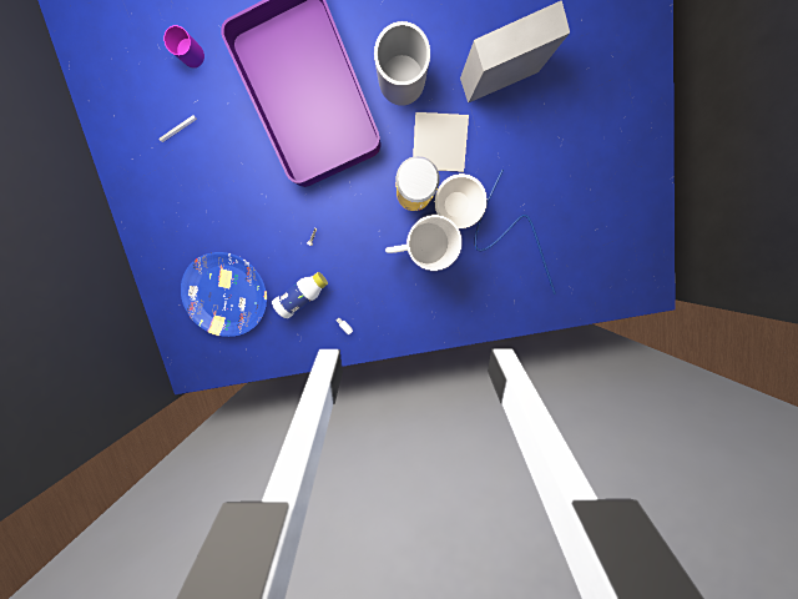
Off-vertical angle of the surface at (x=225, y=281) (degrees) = 90
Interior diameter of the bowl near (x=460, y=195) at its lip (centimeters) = 8
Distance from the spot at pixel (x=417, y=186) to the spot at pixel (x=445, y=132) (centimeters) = 18
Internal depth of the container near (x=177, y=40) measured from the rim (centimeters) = 3
